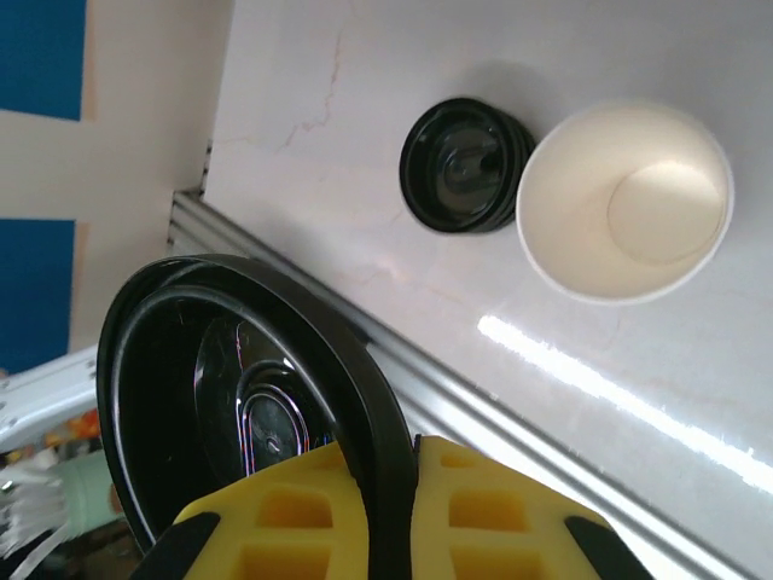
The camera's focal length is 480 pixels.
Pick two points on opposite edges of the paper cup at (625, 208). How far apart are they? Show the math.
Actual size ≈ 8.5 cm
Opposite edges: (625, 104), (625, 301)
Size in the image = 301 - 104 = 197 px
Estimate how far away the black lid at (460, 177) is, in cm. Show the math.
Actual size ≈ 8.4 cm
Opposite edges: (445, 231), (481, 103)
Size in the image = √((481 - 445)² + (231 - 103)²) = 133 px
Depth = focal length × actual size / size in the image = 480 × 8.4 / 133 = 30.3 cm
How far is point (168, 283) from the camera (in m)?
0.09
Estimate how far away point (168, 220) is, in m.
0.70
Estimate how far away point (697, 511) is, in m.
0.29
